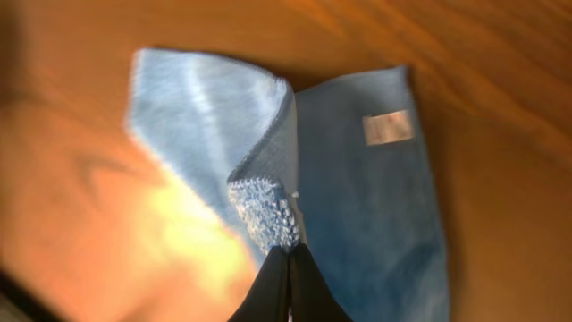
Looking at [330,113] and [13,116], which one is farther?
[13,116]

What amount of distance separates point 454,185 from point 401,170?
0.124 ft

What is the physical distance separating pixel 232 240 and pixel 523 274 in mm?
220

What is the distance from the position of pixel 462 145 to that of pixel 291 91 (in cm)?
12.8

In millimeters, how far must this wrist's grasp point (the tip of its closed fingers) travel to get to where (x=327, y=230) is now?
140

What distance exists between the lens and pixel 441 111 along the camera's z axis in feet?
0.67

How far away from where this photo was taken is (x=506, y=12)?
0.19 metres

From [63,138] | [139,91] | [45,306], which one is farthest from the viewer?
[45,306]

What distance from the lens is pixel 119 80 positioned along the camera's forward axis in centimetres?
25.6

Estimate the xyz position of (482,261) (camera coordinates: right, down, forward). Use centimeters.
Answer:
(14.5, 7.4, 20.9)

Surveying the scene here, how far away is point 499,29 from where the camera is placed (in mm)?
191

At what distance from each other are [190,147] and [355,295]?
0.592ft

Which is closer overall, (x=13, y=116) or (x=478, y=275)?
(x=478, y=275)

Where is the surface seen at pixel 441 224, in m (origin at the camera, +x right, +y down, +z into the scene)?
(0.116, 0.047, 0.213)

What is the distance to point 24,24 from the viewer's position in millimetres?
271

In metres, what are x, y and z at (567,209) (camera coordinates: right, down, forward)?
(0.192, 0.034, 0.194)

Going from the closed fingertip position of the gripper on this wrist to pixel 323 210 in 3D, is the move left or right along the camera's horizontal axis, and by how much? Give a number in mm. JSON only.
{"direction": "right", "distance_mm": 32}

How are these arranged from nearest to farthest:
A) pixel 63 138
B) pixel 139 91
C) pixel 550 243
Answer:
pixel 550 243 → pixel 139 91 → pixel 63 138

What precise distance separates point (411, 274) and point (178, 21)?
0.27 m

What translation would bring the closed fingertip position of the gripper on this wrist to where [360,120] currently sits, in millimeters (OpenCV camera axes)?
(58, -64, 122)

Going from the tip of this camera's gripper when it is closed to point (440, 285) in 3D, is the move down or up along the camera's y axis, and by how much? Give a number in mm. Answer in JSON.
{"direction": "down", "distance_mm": 60}

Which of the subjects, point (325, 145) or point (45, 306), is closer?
point (325, 145)

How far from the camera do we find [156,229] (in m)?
0.27

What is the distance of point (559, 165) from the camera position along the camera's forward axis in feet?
0.63

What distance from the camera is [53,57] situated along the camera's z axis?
26.8 cm

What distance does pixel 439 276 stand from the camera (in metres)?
0.22

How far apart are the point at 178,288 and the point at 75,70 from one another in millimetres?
223
